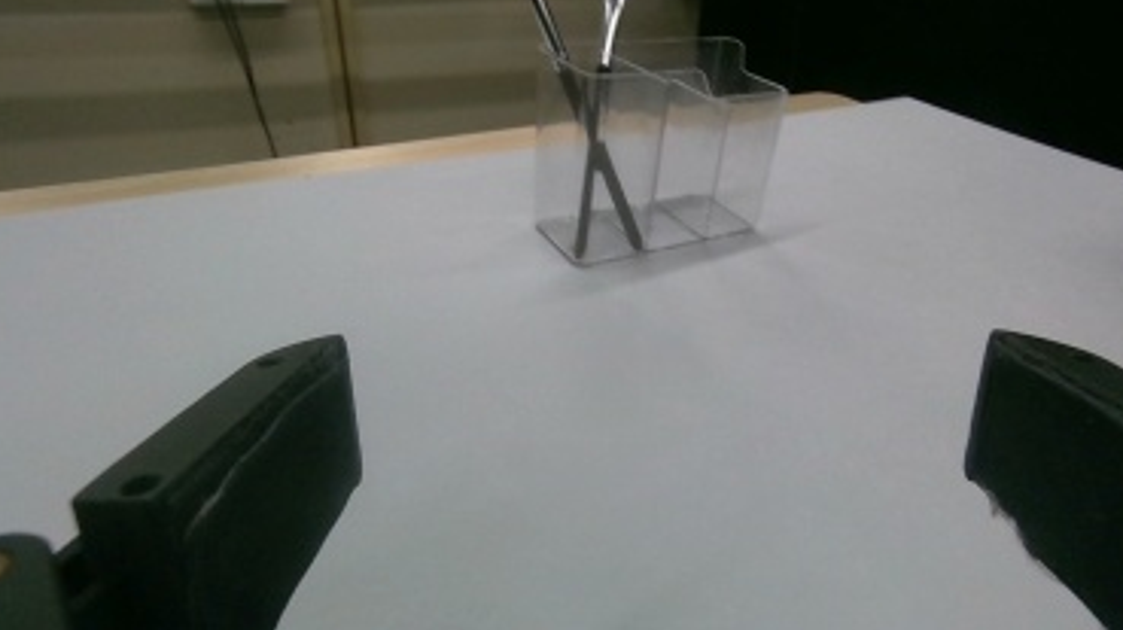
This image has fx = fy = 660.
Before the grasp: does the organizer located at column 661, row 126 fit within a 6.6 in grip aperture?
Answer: yep
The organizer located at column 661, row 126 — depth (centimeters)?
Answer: 32.5 cm
